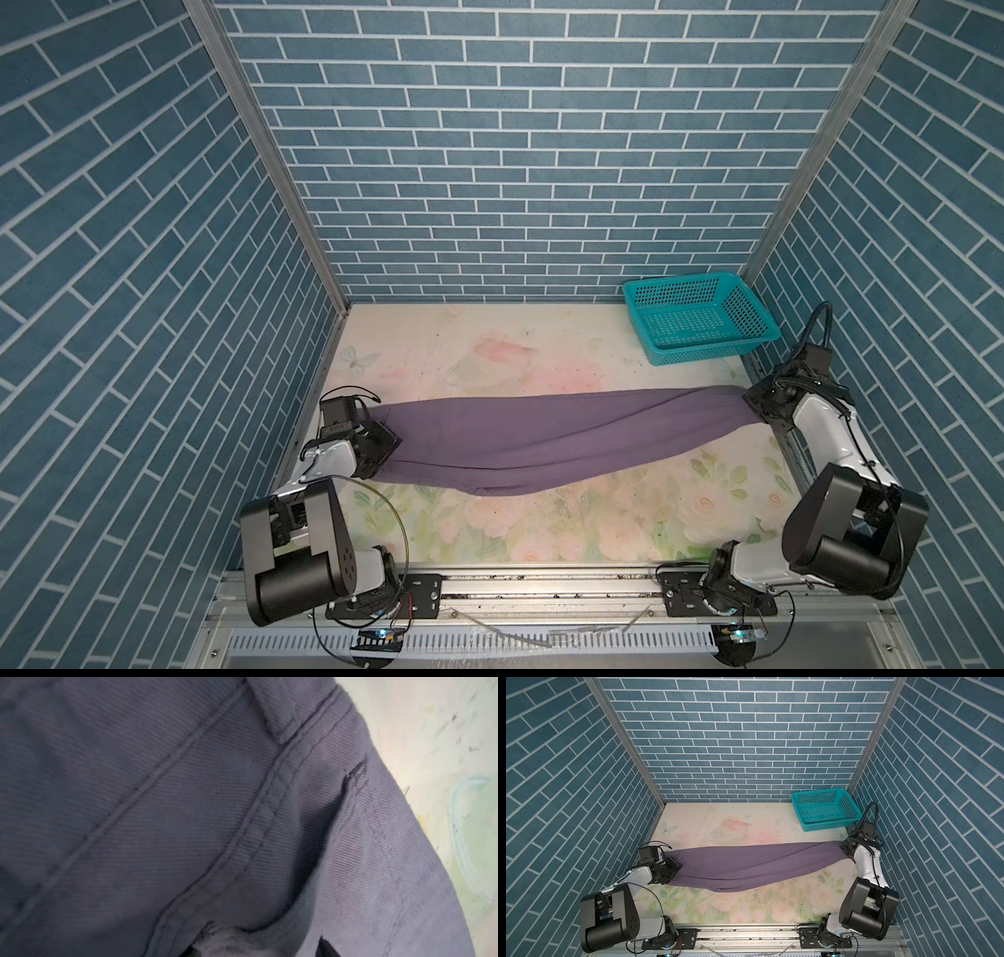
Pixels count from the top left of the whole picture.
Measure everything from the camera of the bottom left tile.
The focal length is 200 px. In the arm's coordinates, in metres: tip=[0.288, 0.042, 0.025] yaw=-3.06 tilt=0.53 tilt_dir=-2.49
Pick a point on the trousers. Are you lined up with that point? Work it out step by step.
Trousers: at (195, 809)
Where the gripper would land: (259, 936)
Error right in the picture ≈ -0.025 m
Error up in the picture ≈ 0.058 m
Picture right, in the arm's axes = (cos(yaw), sin(yaw)) = (cos(-3.06), sin(-3.06)) = (-0.997, -0.082)
Picture up, in the arm's axes = (-sin(yaw), cos(yaw)) = (0.082, -0.997)
Move = error right * picture right + error up * picture up = -0.025 * (-0.997, -0.082) + 0.058 * (0.082, -0.997) = (0.030, -0.056) m
Target = tip + move = (0.288, 0.042) + (0.030, -0.056) = (0.318, -0.014) m
Length of the move = sqrt(0.030^2 + (-0.056)^2) = 0.064 m
Lined up (within 0.02 m)? 0.064 >= 0.02, so no
